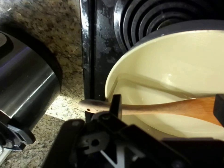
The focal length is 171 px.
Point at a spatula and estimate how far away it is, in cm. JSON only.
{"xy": [192, 107], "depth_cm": 28.5}
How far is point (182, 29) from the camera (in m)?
0.175
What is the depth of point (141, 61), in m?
0.270
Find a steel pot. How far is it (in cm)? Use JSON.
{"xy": [31, 76], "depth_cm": 35.6}
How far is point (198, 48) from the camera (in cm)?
22.3
